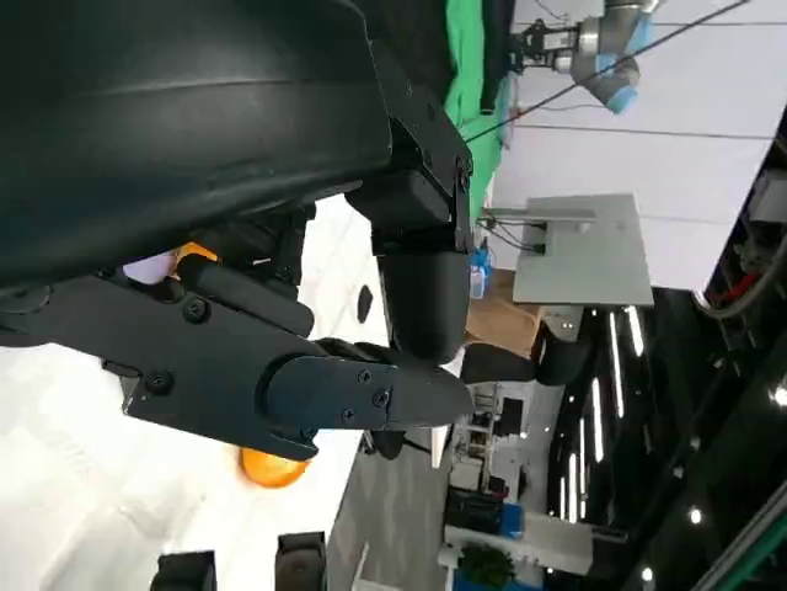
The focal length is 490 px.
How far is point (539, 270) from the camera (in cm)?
135.4
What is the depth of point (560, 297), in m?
1.260
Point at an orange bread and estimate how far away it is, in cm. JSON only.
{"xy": [273, 468], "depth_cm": 41.1}
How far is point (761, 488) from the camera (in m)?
2.883
